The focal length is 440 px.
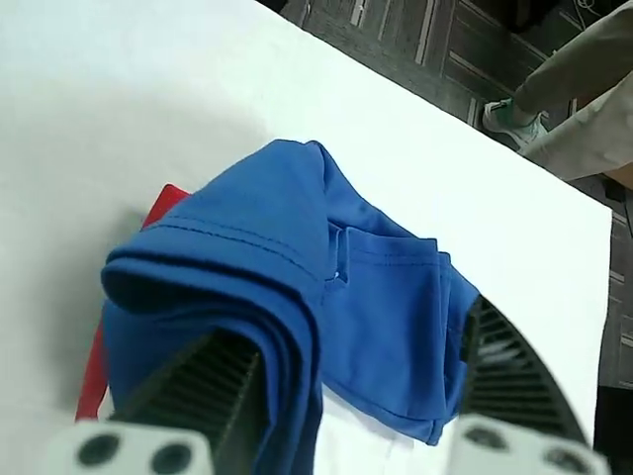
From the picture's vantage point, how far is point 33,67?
26.8 centimetres

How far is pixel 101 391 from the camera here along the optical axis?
20.5 cm

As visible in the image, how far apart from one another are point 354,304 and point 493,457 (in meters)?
0.23

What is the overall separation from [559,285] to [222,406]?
0.42m

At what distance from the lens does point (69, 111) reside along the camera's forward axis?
0.27 m

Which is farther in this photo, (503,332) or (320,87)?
(320,87)

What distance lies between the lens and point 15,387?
23.8cm

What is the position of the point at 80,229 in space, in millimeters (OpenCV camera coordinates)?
(-145, -5, 264)

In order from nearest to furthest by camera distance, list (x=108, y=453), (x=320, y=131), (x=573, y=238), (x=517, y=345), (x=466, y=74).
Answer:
(x=108, y=453) < (x=517, y=345) < (x=320, y=131) < (x=573, y=238) < (x=466, y=74)

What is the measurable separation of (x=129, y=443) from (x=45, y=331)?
21.5cm

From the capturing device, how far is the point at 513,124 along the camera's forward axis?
1.47 m

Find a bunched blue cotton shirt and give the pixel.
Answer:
(298, 257)

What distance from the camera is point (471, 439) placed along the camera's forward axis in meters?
0.08

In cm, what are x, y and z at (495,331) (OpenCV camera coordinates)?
(4.2, 2.3, 11.0)

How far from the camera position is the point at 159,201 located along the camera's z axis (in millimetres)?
252

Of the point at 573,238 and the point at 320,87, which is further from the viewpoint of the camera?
the point at 573,238

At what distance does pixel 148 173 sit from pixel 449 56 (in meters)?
1.45

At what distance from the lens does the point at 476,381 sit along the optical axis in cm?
9.3
